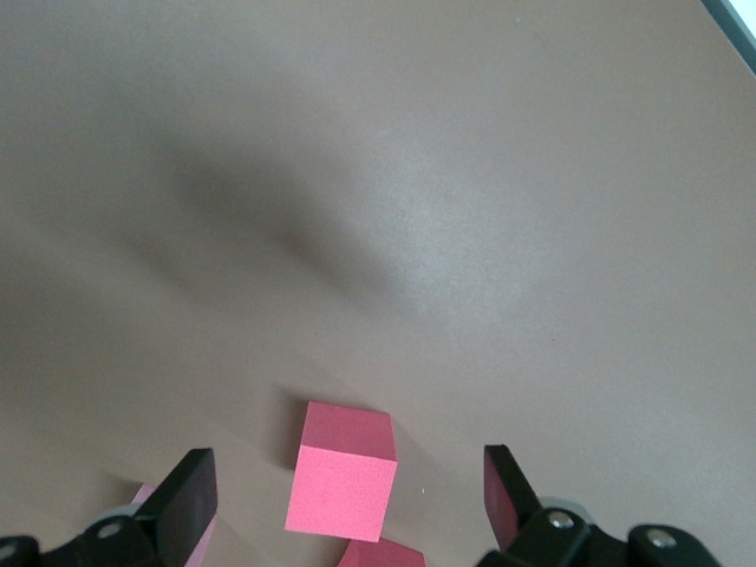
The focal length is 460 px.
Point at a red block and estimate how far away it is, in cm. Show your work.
Pixel: (345, 471)
Opposite edges: (333, 535), (356, 409)
Apparent span = √((356 - 333)² + (535 - 409)²) = 128 px
Actual span ≈ 8.1 cm
Distance = focal length × actual span / apparent span = 460 × 8.1 / 128 = 29.1 cm
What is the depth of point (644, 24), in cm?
28.8
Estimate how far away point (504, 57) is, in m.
0.286
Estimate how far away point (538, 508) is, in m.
0.114
